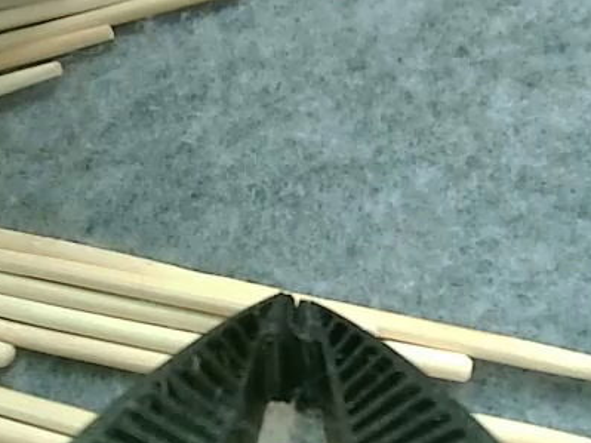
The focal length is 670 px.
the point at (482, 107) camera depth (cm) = 16.2
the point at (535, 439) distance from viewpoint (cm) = 13.4
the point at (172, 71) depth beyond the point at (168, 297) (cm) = 2.9
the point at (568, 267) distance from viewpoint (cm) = 14.5
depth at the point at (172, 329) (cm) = 15.9
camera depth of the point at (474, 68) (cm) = 16.6
